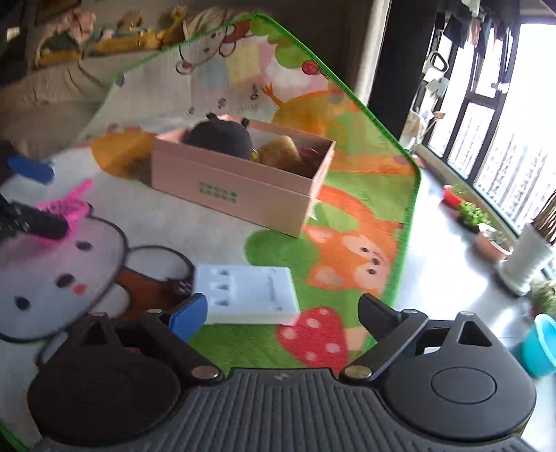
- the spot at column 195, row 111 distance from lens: 645 mm
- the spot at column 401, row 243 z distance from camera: 307 mm
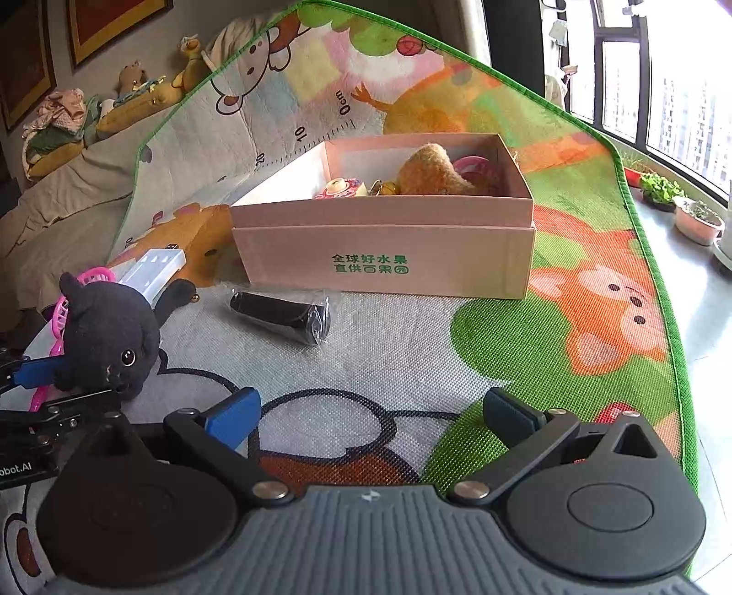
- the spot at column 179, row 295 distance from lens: 243 mm
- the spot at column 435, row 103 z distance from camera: 445 mm
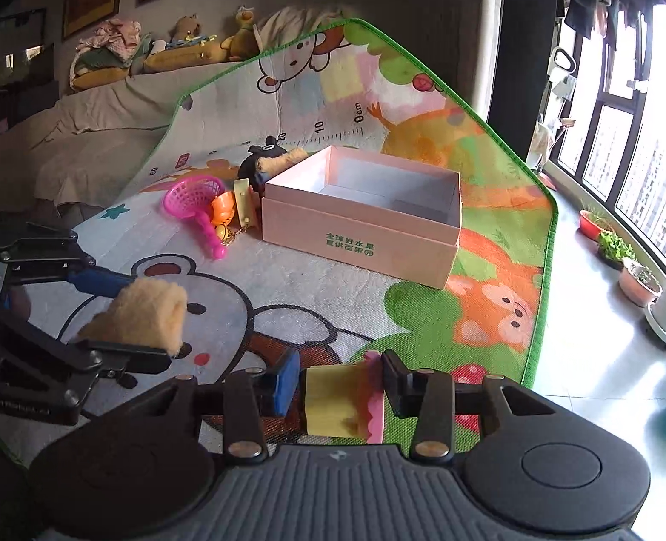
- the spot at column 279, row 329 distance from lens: 244 mm
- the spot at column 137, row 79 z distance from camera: 1194 mm
